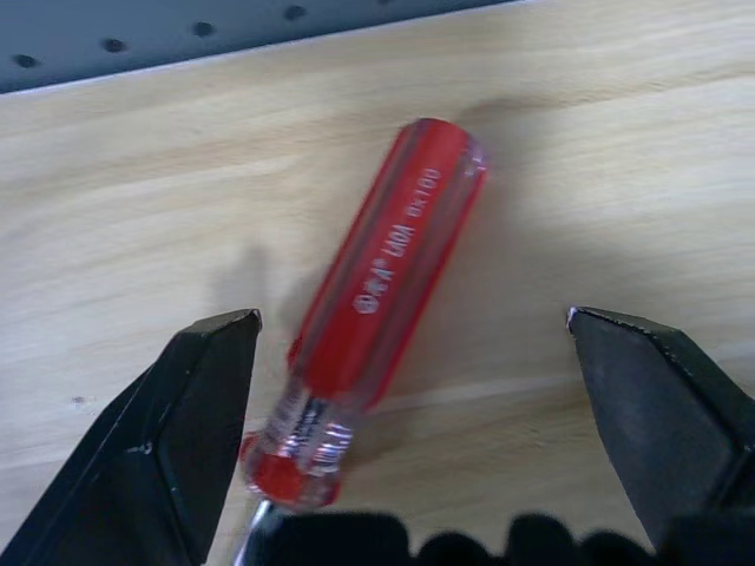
Input: Does the screwdriver measure wider than 0.01 metres across? Yes or no?
Output: Yes
Input: how long is the screwdriver actually, not in the image
Tell me briefly.
Output: Taking its longest dimension, the screwdriver measures about 0.090 metres.
